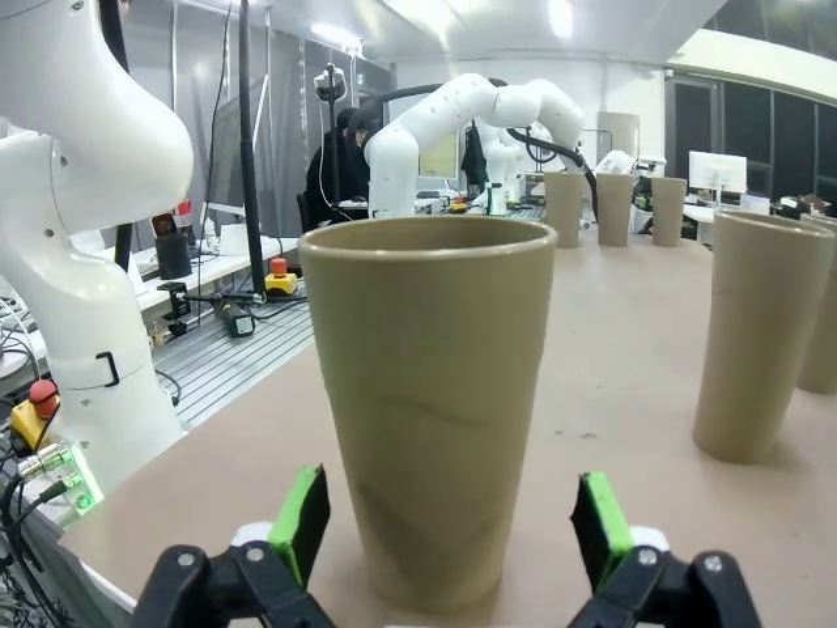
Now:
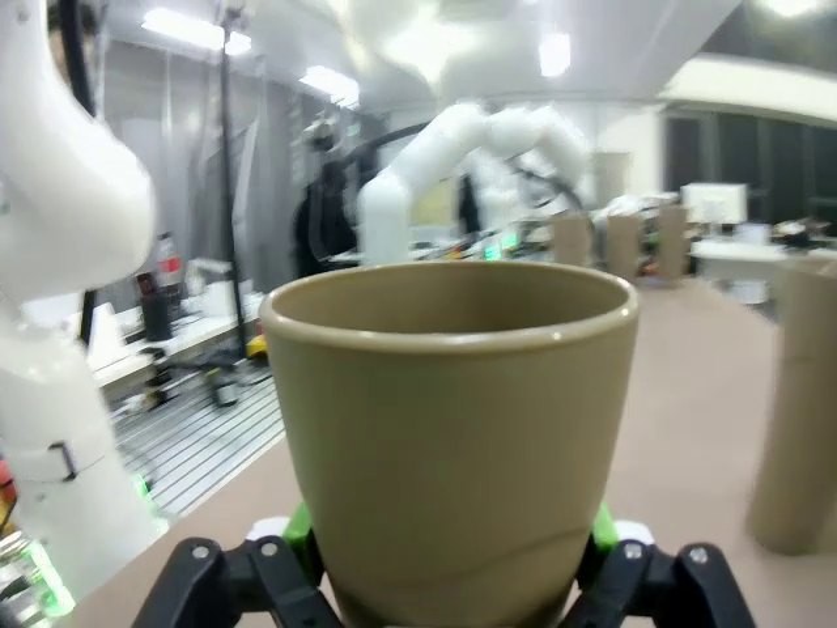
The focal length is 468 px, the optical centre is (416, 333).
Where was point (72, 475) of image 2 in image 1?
[115, 381]
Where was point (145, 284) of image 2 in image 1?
[163, 225]
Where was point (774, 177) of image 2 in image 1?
[780, 151]
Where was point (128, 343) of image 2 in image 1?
[145, 280]
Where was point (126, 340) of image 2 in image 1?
[142, 278]
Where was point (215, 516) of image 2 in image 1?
[245, 409]
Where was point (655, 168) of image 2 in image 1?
[662, 133]
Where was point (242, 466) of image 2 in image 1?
[256, 388]
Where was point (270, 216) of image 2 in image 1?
[275, 163]
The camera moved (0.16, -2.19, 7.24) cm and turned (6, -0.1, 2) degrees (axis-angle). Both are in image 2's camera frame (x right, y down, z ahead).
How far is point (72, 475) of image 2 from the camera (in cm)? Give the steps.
Match in image 1: (115, 381)
Lens distortion: too large to triangulate
Estimated depth ≈ 29.6 cm
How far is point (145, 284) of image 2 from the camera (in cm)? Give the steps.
Match in image 1: (163, 225)
Lens distortion: too large to triangulate
Estimated depth ≈ 93.7 cm
